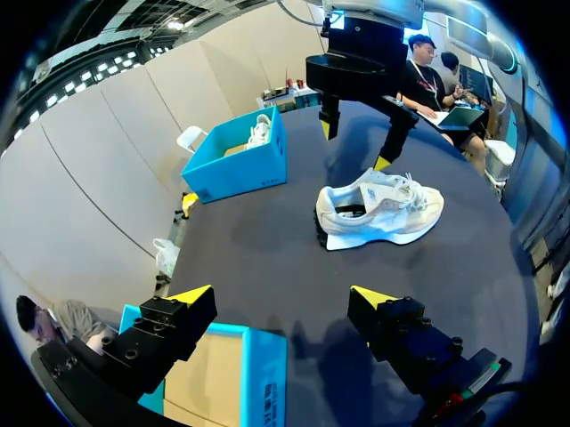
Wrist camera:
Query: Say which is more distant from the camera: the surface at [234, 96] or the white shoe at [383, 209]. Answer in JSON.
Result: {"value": "surface at [234, 96]"}
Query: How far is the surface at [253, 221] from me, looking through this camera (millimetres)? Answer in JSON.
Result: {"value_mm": 490}
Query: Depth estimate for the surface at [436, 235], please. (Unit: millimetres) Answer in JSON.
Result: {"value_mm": 302}
